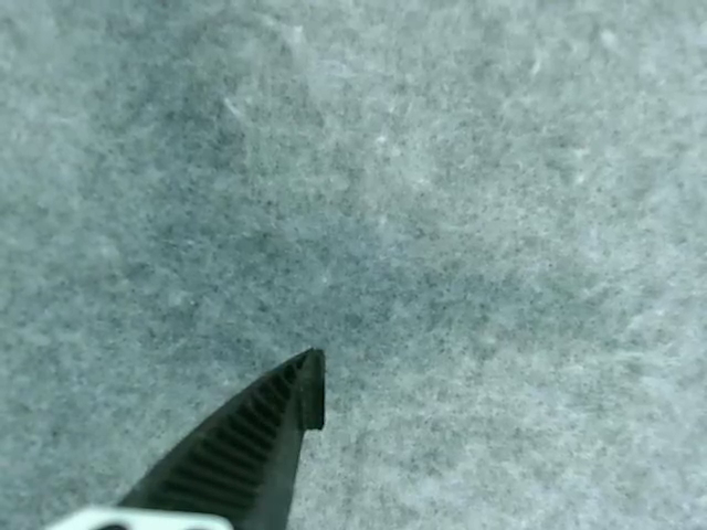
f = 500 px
Work out how far the surface at (565, 341) is from the camera's viewpoint. [cm] Answer: 14.0 cm
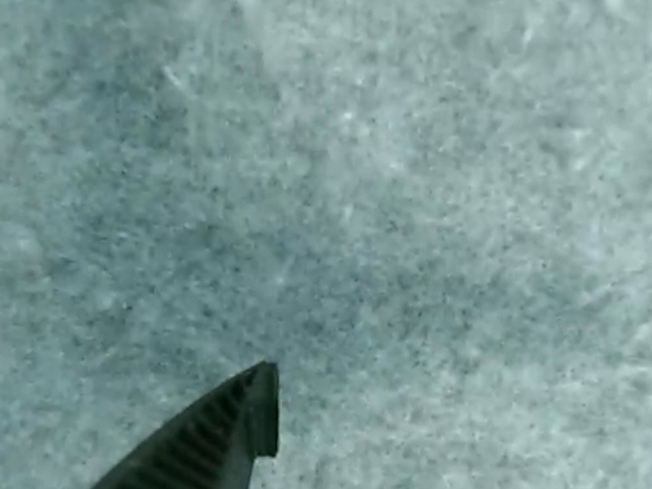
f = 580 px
Work out how far the surface at (140, 268) is from the camera's viewpoint. [cm] Answer: 14.1 cm
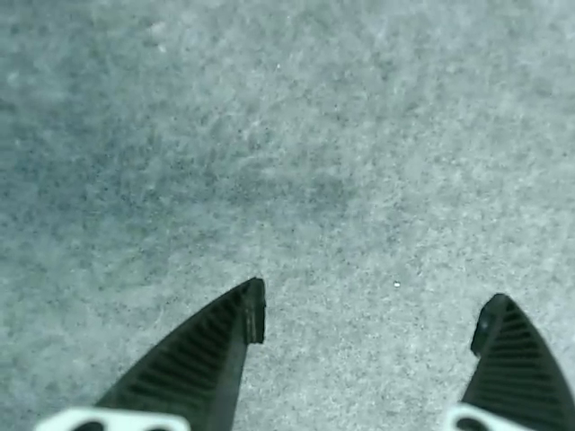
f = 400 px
Work out how far the surface at (253, 308) is from the camera's viewpoint. [cm] Answer: 11.3 cm
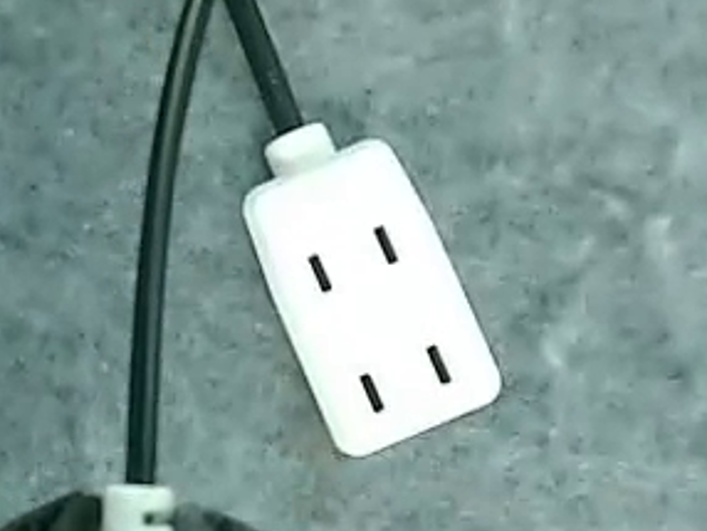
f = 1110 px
Work out how far the surface at (295, 300) is from the camera's viewpoint. [cm] Answer: 18.7 cm
